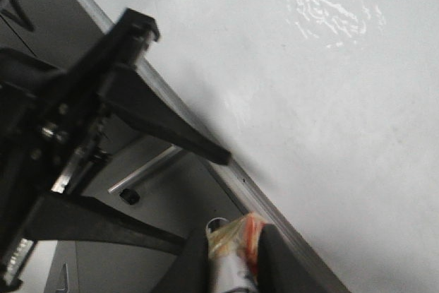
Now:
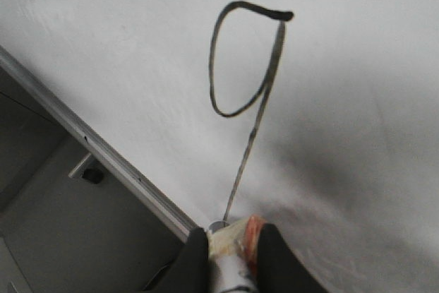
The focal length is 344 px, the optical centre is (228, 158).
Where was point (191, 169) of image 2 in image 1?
[306, 175]
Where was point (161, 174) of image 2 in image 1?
[270, 177]
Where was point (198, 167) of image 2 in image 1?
[315, 174]
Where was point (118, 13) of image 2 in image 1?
[277, 34]
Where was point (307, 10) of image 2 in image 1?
out of view
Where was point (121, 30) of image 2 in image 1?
[274, 47]
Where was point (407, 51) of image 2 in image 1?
out of view
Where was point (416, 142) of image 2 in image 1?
out of view
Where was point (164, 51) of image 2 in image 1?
[313, 68]
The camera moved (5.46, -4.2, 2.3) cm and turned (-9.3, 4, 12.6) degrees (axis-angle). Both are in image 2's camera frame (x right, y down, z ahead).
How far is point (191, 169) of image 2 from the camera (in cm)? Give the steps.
Match in image 1: (306, 175)
Lens distortion: small
With the camera's turn undone = (306, 175) rotated by (9.3, -4, -12.6) degrees = (278, 105)
Parallax in x = 278 - 191 = 87 px
Pixels from centre = 278 - 228 = 50 px
Depth = (focal length · move right - pixels from centre · move ahead) / parallax = (344 · 5.46 - 50 · 2.3) / 87 = (1878.24 - 115) / 87 = 1763.24 / 87 = 20.3 cm
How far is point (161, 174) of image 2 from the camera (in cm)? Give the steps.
Match in image 1: (270, 177)
Lens distortion: small
With the camera's turn undone = (270, 177) rotated by (9.3, -4, -12.6) degrees = (243, 114)
Parallax in x = 243 - 161 = 82 px
Pixels from centre = 243 - 228 = 15 px
Depth = (focal length · move right - pixels from centre · move ahead) / parallax = (344 · 5.46 - 15 · 2.3) / 82 = (1878.24 - 34.5) / 82 = 1843.74 / 82 = 22.5 cm
